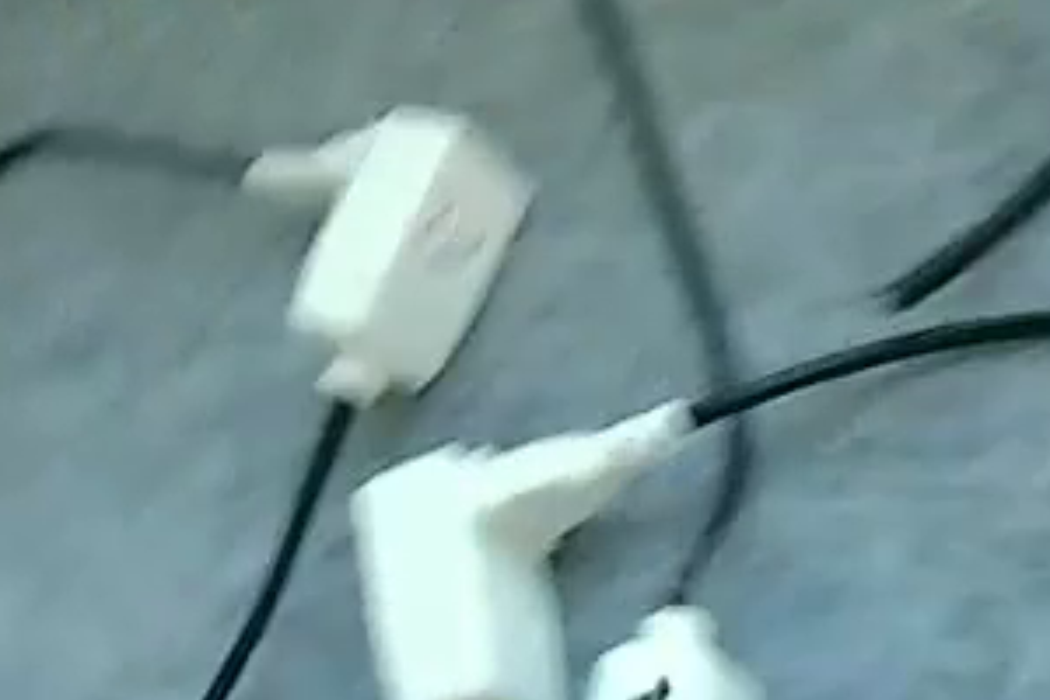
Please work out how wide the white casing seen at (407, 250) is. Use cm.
3.4 cm

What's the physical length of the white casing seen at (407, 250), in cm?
6.1 cm

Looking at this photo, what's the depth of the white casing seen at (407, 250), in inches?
12.4 in

